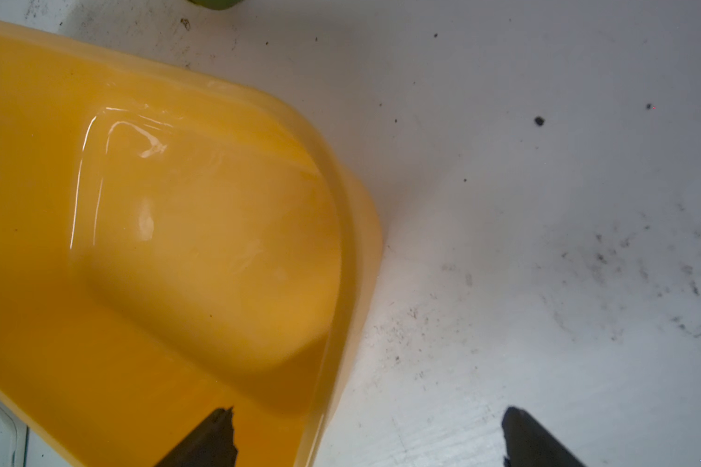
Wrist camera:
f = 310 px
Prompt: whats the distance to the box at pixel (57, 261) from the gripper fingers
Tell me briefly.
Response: The box at pixel (57, 261) is 0.247m away.

